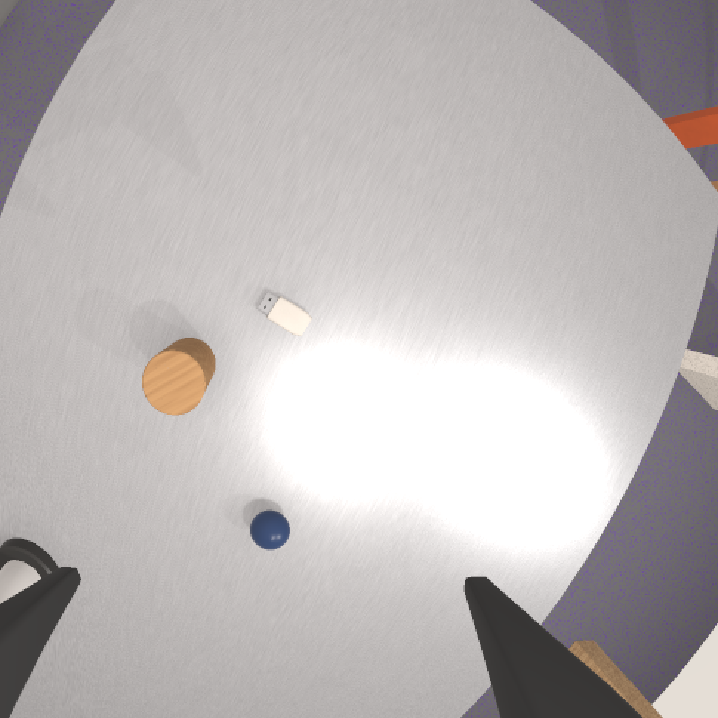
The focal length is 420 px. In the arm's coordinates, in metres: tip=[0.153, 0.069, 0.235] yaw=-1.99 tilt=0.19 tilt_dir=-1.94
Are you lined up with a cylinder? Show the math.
Cylinder: pixel (178, 376)
Going straight down, the gripper lands at: (254, 366)
Offset right in the image ≈ -0.053 m
Offset up in the image ≈ 0.011 m (measured in the arm's xy plane; from this camera angle, the point appears below the landing spot)
Image right, in the arm's axes = (cos(yaw), sin(yaw)) = (cos(-1.99), sin(-1.99)) = (-0.407, -0.913)
Image up, in the arm's axes = (-sin(yaw), cos(yaw)) = (0.913, -0.407)
Move = offset right × image right + offset up × image up = -0.053 × (-0.407, -0.913) + 0.011 × (0.913, -0.407) = (0.032, 0.044) m
Goal = tip + move = (0.153, 0.069) + (0.032, 0.044) = (0.185, 0.113) m
Distance to move = √(0.032² + 0.044²) = 0.054 m
Lined up (within 0.02 m)? 0.054 ≥ 0.02, so no
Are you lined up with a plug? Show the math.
Plug: pixel (284, 314)
Going straight down, the gripper lands at: (254, 366)
Offset right in the image ≈ 0.030 m
Offset up in the image ≈ 0.045 m
Image right, in the arm's axes = (cos(yaw), sin(yaw)) = (cos(-1.99), sin(-1.99)) = (-0.407, -0.913)
Image up, in the arm's axes = (-sin(yaw), cos(yaw)) = (0.913, -0.407)
Move = offset right × image right + offset up × image up = 0.030 × (-0.407, -0.913) + 0.045 × (0.913, -0.407) = (0.029, -0.046) m
Goal = tip + move = (0.153, 0.069) + (0.029, -0.046) = (0.182, 0.023) m
Distance to move = √(0.029² + (-0.046)²) = 0.054 m
Lined up (within 0.02 m)? 0.054 ≥ 0.02, so no
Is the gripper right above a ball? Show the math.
Ball: pixel (270, 530)
Going straight down, the gripper lands at: (254, 366)
Offset right in the image ≈ 0.000 m
Offset up in the image ≈ -0.148 m
Image right, in the arm's axes = (cos(yaw), sin(yaw)) = (cos(-1.99), sin(-1.99)) = (-0.407, -0.913)
Image up, in the arm's axes = (-sin(yaw), cos(yaw)) = (0.913, -0.407)
Move = offset right × image right + offset up × image up = 0.000 × (-0.407, -0.913) + (-0.148) × (0.913, -0.407) = (-0.135, 0.060) m
Goal = tip + move = (0.153, 0.069) + (-0.135, 0.060) = (0.018, 0.129) m
Distance to move = √((-0.135)² + 0.060²) = 0.148 m
Lined up (within 0.02 m)? 0.148 ≥ 0.02, so no
